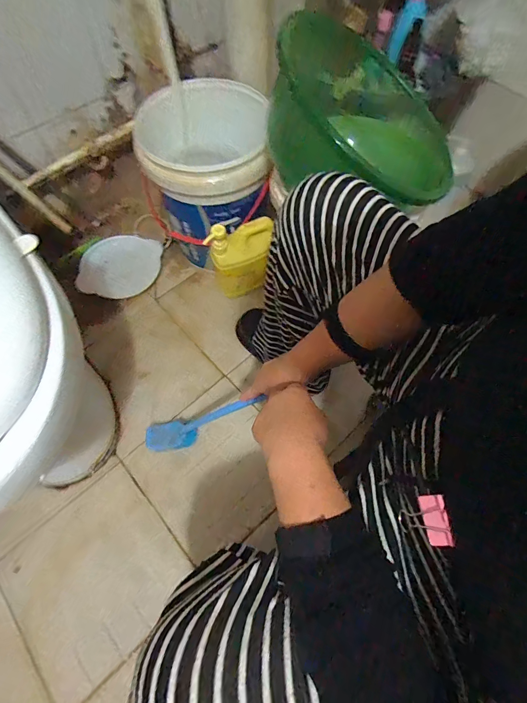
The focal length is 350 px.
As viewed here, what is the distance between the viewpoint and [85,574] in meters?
0.68

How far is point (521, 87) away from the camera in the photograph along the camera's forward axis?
782 millimetres

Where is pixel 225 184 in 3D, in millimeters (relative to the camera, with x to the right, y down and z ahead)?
(-75, -331, 696)

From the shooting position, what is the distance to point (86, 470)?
0.73 m

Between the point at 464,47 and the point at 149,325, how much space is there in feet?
2.98

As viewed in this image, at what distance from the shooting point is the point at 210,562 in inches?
14.95

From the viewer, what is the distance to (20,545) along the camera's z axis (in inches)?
27.47

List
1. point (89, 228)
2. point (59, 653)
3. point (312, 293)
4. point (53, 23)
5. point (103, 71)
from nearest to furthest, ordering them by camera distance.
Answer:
point (312, 293) < point (59, 653) < point (53, 23) < point (103, 71) < point (89, 228)

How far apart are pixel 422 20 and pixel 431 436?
860 mm

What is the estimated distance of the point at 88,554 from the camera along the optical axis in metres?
0.69

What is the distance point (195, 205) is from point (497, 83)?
0.72 metres

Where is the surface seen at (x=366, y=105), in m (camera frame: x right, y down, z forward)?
(0.252, -0.600, 0.859)

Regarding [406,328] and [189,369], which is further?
[189,369]

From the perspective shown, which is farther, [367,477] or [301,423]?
[367,477]

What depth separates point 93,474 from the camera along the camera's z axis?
2.460 feet

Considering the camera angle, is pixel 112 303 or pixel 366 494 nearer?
pixel 366 494

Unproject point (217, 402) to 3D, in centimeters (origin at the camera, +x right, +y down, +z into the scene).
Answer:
(-10.7, 11.8, 82.1)

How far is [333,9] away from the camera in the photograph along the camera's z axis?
95.0 centimetres

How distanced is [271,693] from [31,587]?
0.64m

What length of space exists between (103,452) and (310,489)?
62.4cm

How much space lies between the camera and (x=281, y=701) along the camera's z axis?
0.25 metres

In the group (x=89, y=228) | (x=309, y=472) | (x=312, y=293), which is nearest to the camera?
(x=309, y=472)

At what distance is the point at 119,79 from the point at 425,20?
688mm
